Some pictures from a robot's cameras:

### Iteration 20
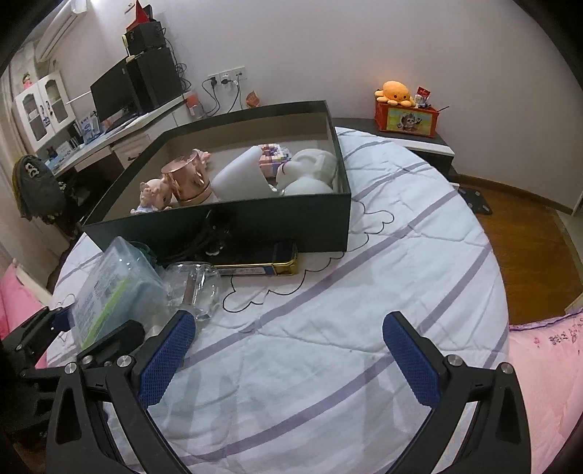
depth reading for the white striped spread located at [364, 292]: 0.15 meters
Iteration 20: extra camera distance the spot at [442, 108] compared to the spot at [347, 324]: 0.78 meters

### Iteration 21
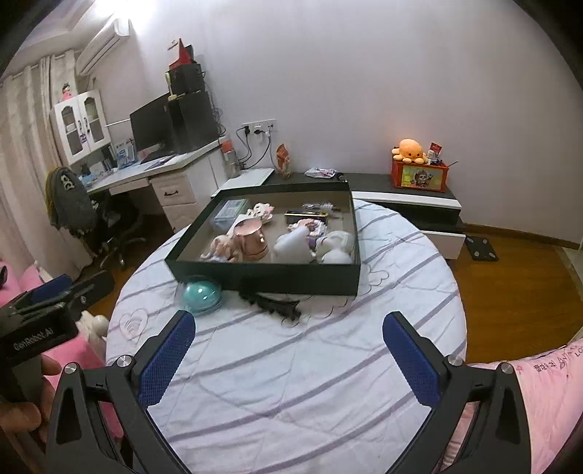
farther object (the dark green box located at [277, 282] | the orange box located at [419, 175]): the orange box
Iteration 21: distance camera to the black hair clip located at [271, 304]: 0.27 meters

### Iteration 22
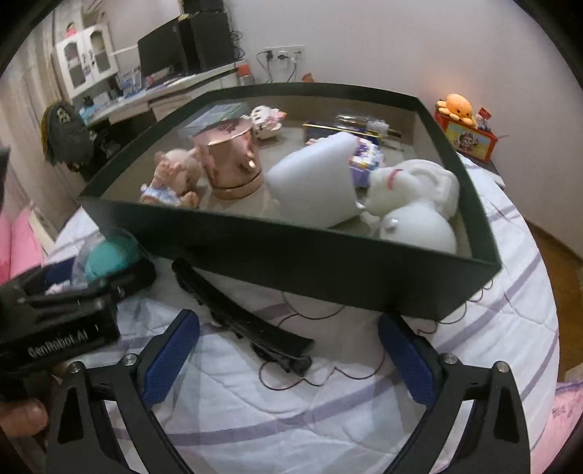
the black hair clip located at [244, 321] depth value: 0.10 meters
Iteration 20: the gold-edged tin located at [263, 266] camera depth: 0.16 meters

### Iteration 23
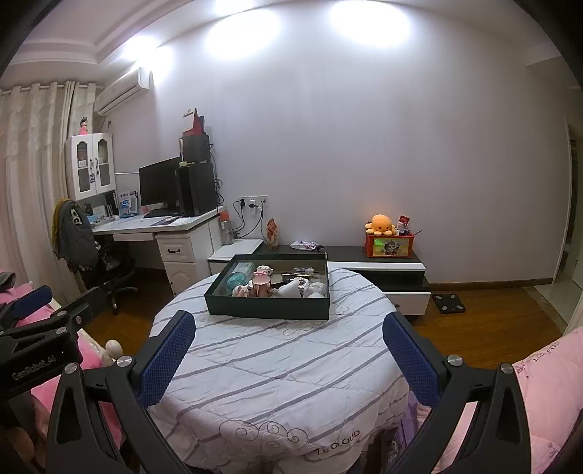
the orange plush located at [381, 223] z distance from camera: 1.38 meters
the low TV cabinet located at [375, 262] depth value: 1.39 meters
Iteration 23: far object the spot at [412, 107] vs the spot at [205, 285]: the spot at [412, 107]
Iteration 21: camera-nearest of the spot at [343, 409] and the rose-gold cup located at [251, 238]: the spot at [343, 409]
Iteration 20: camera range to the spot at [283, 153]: 0.23 meters
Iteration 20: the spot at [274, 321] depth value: 0.14 meters
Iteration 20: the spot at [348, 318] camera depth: 0.14 meters
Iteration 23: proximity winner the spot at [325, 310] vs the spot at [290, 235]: the spot at [325, 310]
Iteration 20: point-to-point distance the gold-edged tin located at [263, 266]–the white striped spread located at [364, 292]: 0.07 meters
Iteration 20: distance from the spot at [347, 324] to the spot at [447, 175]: 1.17 meters
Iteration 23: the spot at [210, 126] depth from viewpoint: 1.55 meters
